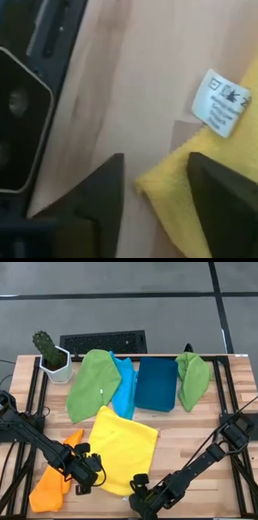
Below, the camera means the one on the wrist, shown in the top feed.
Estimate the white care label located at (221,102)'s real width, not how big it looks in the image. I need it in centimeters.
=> 1.8
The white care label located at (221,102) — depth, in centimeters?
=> 10.3
